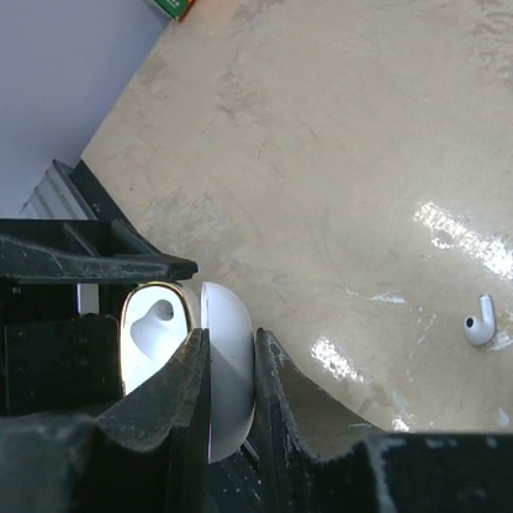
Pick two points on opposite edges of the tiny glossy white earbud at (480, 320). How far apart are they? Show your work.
True size ~ 1.8 cm
Endpoints: (464, 320), (495, 320)
Size in the image = 495 - 464 = 31 px
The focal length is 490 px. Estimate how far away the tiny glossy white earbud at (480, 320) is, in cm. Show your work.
Depth = focal length * true size / size in the image = 490 * 1.8 / 31 = 28.5 cm
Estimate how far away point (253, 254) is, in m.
0.422
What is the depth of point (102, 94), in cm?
67.8
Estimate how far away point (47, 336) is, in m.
0.208
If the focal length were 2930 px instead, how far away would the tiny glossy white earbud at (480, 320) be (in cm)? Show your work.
Depth = focal length * true size / size in the image = 2930 * 1.8 / 31 = 170.1 cm
